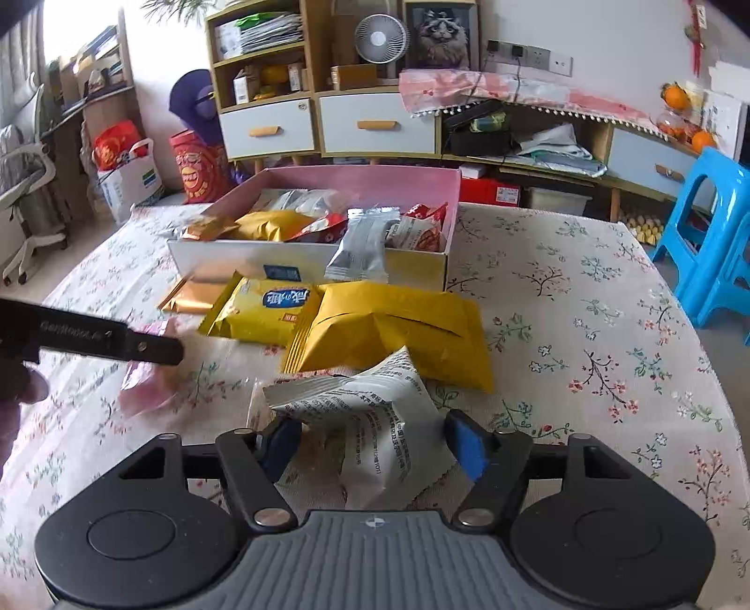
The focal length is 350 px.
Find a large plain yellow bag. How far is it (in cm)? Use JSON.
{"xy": [352, 324], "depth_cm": 18.2}
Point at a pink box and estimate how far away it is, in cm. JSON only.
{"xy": [402, 187], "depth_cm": 38.1}
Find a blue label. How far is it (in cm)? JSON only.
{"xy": [285, 297], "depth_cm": 23.4}
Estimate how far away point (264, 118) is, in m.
0.974
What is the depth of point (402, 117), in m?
0.902
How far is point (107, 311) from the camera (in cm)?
28.8
